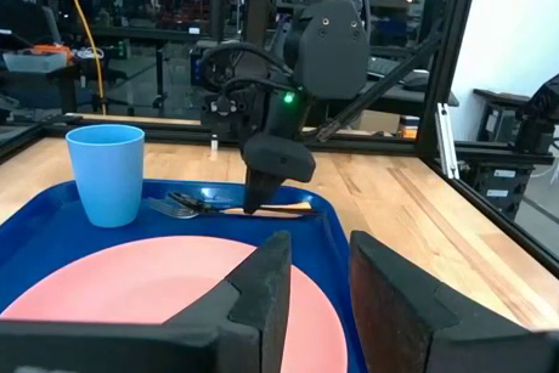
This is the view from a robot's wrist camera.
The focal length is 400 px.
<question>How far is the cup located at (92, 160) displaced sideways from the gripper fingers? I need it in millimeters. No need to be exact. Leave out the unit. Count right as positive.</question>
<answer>-208</answer>
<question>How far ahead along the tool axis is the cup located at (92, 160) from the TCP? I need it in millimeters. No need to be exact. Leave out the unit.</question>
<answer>292</answer>
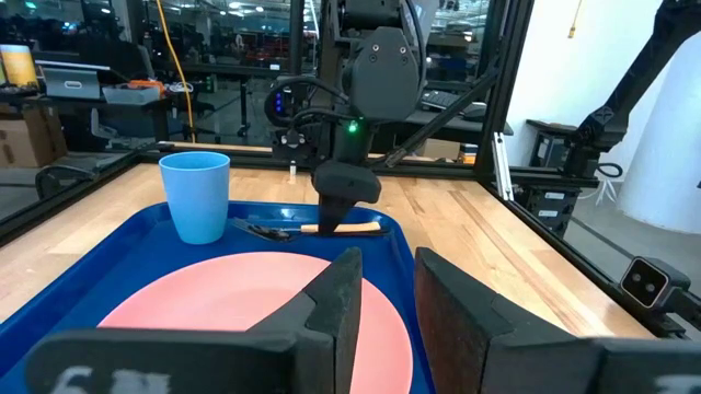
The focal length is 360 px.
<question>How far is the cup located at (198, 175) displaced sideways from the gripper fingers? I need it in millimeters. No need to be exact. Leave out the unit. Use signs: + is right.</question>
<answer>-189</answer>
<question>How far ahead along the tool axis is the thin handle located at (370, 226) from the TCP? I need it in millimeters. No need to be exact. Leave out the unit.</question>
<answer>370</answer>
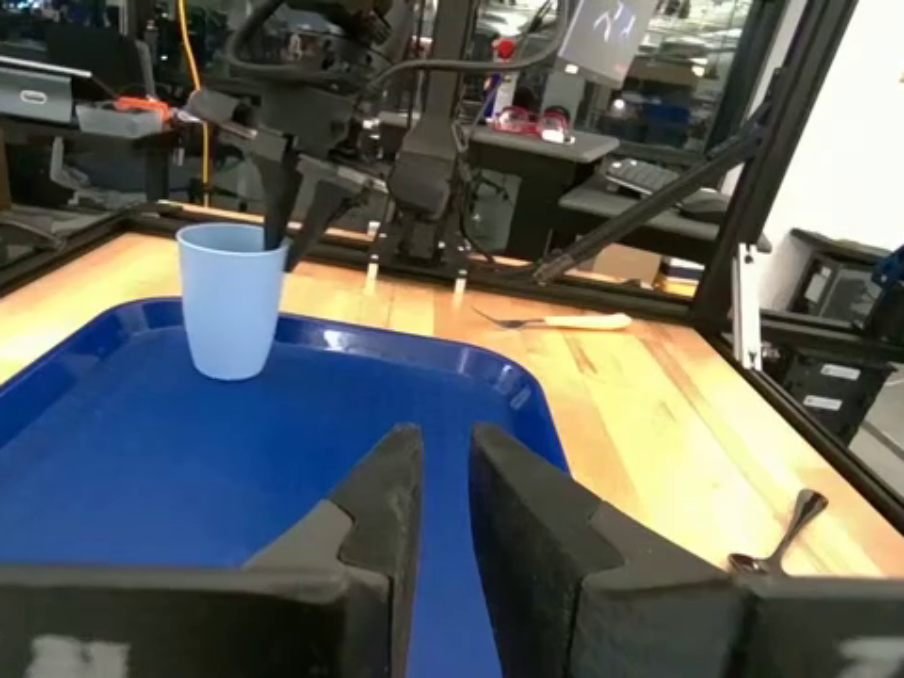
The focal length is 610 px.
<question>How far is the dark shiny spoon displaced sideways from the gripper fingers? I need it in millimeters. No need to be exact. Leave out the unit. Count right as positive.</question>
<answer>293</answer>
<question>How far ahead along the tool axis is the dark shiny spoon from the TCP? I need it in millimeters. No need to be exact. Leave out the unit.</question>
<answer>274</answer>
